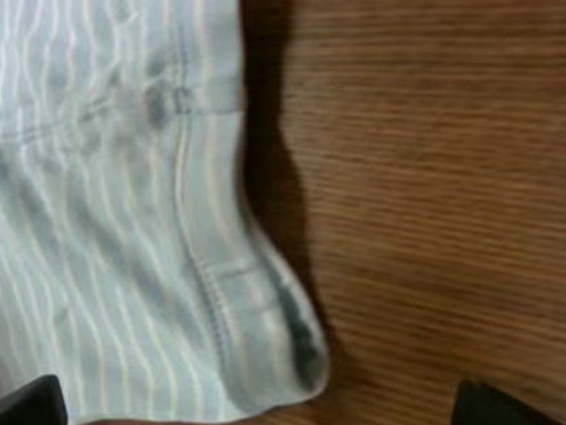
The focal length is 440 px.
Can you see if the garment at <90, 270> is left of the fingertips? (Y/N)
Y
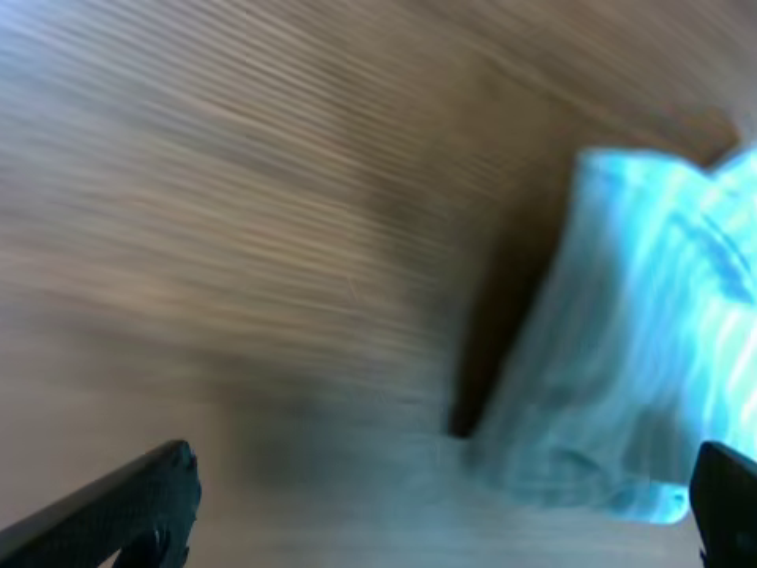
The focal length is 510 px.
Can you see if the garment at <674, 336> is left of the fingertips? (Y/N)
N
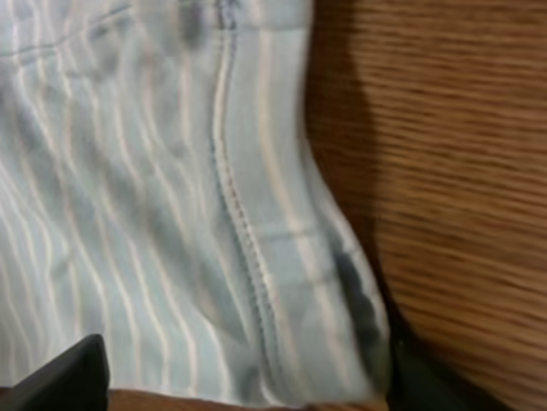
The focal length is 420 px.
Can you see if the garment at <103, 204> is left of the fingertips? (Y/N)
Y
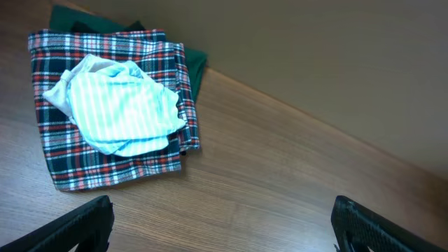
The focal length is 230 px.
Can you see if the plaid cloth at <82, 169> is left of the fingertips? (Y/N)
Y
